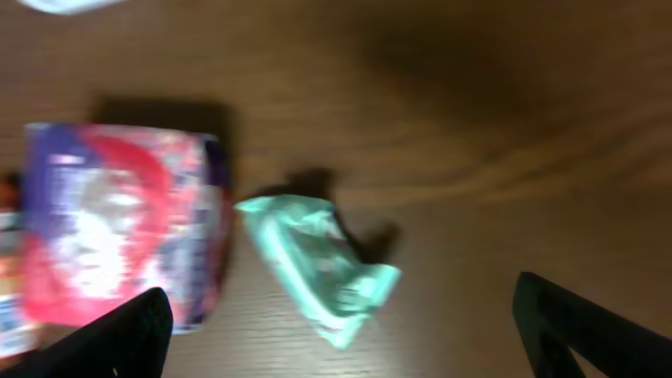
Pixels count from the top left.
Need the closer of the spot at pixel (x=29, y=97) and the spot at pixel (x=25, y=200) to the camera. Of the spot at pixel (x=29, y=97) and the spot at pixel (x=25, y=200), the shallower in depth is the spot at pixel (x=25, y=200).
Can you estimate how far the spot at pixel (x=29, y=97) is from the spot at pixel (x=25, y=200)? Going straight from the spot at pixel (x=25, y=200) to the spot at pixel (x=29, y=97) covers 110 mm.
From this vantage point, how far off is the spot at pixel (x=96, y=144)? The estimated depth of the spot at pixel (x=96, y=144) from the camera is 213 mm.
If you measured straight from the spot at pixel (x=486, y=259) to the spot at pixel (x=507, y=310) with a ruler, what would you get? The straight-line distance between the spot at pixel (x=486, y=259) and the spot at pixel (x=507, y=310) is 167 mm.
